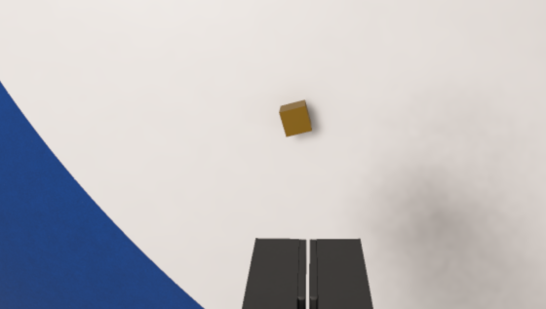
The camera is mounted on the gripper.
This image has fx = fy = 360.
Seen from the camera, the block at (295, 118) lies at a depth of 0.255 m.
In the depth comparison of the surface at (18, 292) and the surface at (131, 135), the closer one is the surface at (131, 135).
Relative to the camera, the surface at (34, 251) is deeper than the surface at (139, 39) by 1.106 m.
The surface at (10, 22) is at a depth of 0.257 m.
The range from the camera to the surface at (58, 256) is 1.360 m.
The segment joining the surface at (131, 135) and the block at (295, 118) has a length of 0.143 m.
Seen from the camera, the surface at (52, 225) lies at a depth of 1.294 m.
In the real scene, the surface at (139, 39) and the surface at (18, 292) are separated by 1.979 m, point to point.
